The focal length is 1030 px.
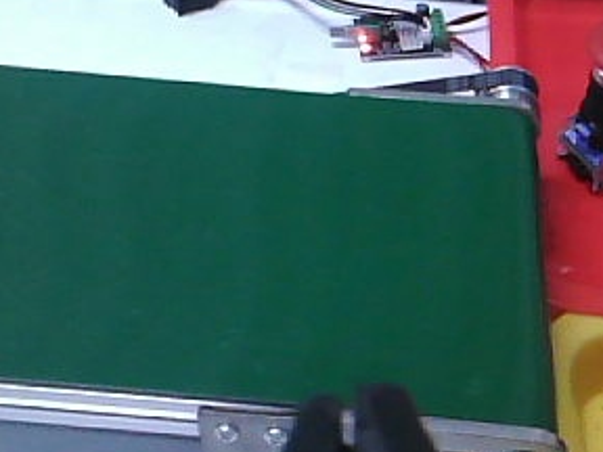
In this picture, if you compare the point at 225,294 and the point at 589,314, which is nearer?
the point at 225,294

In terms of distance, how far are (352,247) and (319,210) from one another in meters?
0.021

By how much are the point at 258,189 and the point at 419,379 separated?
3.87 inches

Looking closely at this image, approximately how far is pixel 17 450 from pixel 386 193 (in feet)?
0.513

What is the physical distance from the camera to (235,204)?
37.5 centimetres

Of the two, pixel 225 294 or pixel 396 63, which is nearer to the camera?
pixel 225 294

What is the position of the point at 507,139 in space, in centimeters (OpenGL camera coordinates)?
(8.0, 3.4, -39.7)

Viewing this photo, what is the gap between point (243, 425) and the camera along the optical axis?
0.323 metres

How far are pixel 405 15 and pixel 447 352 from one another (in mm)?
258

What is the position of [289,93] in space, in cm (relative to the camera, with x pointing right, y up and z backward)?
(-0.5, 5.4, -41.7)

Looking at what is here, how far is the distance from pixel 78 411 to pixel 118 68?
253 millimetres

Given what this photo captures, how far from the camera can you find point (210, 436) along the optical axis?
1.076 feet

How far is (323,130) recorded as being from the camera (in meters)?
0.402

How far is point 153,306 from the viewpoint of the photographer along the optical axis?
1.128 feet

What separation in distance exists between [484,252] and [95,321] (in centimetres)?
13.5

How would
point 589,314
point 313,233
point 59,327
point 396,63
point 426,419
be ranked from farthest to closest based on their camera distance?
point 396,63 > point 589,314 > point 313,233 > point 59,327 > point 426,419

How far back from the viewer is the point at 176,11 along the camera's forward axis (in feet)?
1.864

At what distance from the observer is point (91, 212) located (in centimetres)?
37.2

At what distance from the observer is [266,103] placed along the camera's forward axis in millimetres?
411

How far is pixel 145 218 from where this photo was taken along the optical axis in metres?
0.370

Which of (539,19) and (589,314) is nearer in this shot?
(589,314)

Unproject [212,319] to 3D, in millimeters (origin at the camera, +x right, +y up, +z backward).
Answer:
(-29, -31, -341)

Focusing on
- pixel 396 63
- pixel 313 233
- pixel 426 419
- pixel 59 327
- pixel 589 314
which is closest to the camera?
pixel 426 419
